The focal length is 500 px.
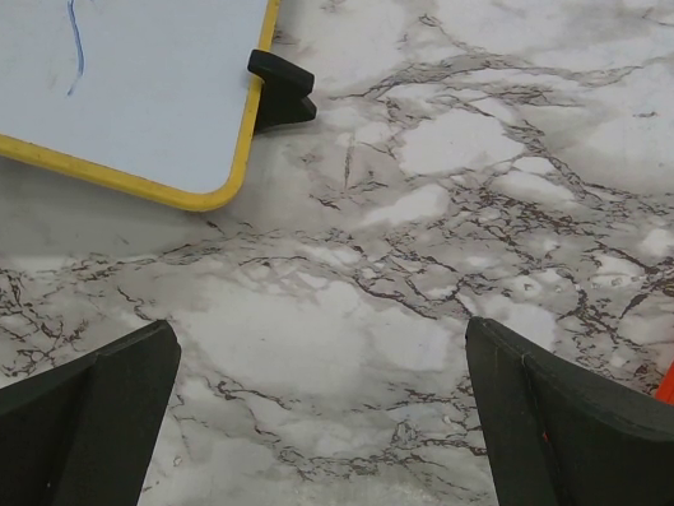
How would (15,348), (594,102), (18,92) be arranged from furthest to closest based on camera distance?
(594,102) → (15,348) → (18,92)

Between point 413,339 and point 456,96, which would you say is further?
point 456,96

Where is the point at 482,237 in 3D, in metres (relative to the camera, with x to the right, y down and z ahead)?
(0.062, -0.006, 0.213)

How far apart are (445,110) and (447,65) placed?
33 mm

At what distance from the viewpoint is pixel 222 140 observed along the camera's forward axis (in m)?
0.216

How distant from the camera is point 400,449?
17.3 centimetres

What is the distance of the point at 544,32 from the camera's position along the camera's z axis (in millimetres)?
274

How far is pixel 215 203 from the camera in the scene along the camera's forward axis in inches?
7.99

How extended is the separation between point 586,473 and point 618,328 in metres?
0.127

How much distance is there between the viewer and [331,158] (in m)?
0.246

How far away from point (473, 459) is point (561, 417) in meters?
0.092

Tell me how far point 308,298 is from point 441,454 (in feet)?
0.260

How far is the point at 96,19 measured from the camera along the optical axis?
0.215m

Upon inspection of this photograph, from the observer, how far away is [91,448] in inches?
3.81

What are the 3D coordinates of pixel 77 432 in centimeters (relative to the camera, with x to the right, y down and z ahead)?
(-4.8, 3.4, 9.2)

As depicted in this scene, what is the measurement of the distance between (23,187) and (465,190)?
224mm

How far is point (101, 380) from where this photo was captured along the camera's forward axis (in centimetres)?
10.2

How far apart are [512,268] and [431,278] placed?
3.4 centimetres

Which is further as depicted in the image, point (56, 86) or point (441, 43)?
point (441, 43)

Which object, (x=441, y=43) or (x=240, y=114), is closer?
(x=240, y=114)

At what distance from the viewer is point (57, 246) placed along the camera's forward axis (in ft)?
0.784

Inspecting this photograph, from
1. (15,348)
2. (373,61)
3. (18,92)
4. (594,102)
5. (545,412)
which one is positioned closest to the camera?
(545,412)

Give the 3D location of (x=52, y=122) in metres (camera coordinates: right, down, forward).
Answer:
(-0.106, -0.048, 0.187)
